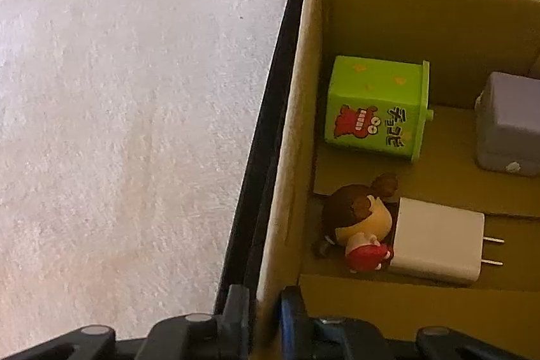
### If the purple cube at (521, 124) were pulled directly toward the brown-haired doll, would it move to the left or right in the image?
Left.

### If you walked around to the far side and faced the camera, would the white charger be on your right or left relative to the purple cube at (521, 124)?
Right.

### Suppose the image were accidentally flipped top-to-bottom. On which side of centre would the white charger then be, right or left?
Right.

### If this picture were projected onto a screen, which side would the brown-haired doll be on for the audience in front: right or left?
Right.

